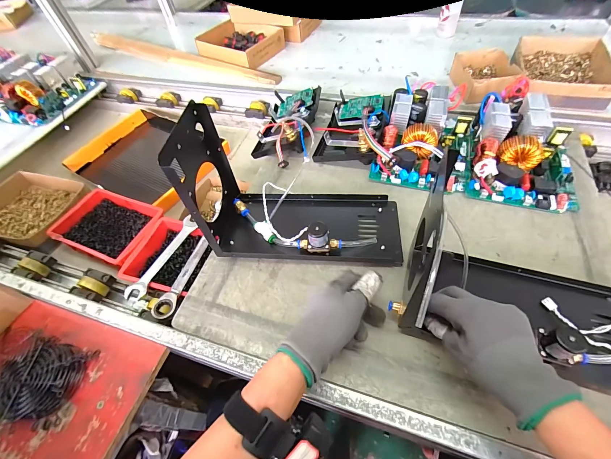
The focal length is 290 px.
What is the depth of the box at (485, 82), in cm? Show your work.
Endpoints: (448, 74), (522, 74)
Physical size ≈ 17.0 cm
Apparent size = 522 - 448 = 74 px
Distance from the camera = focal length · physical size / apparent size = 290 · 17.0 / 74 = 66.6 cm
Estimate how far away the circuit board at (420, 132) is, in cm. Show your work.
Endpoints: (431, 82), (412, 188)
Physical size ≈ 20.7 cm
Apparent size = √((431 - 412)² + (188 - 82)²) = 108 px
Distance from the camera = focal length · physical size / apparent size = 290 · 20.7 / 108 = 55.6 cm
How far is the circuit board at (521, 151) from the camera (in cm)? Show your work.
Endpoints: (529, 93), (529, 208)
Physical size ≈ 20.8 cm
Apparent size = 208 - 93 = 115 px
Distance from the camera = focal length · physical size / apparent size = 290 · 20.8 / 115 = 52.5 cm
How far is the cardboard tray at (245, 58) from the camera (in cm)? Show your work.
Endpoints: (196, 37), (283, 49)
Physical size ≈ 27.7 cm
Apparent size = √((283 - 196)² + (49 - 37)²) = 88 px
Distance from the camera = focal length · physical size / apparent size = 290 · 27.7 / 88 = 91.3 cm
